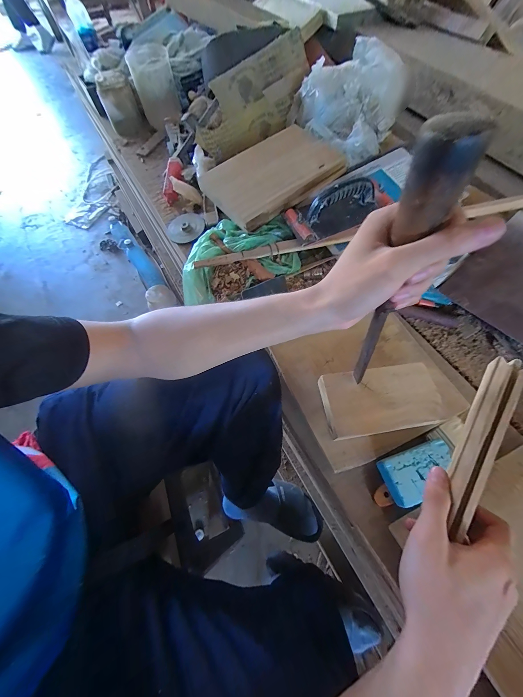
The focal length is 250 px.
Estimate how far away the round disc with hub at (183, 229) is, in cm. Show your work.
Edges: (167, 228), (205, 228)
Actual span ≈ 9.5 cm
Span in pixels = 205 − 167 = 38 px
Depth = focal length × actual span ÷ span in pixels = 250 × 9.5 ÷ 38 = 62.5 cm
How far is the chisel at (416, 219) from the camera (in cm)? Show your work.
Edges: (483, 115), (354, 374)
Actual span ≈ 28.8 cm
Span in pixels = √((483 − 354)² + (374 − 115)²) = 289 px
Depth = focal length × actual span ÷ span in pixels = 250 × 28.8 ÷ 289 = 24.9 cm
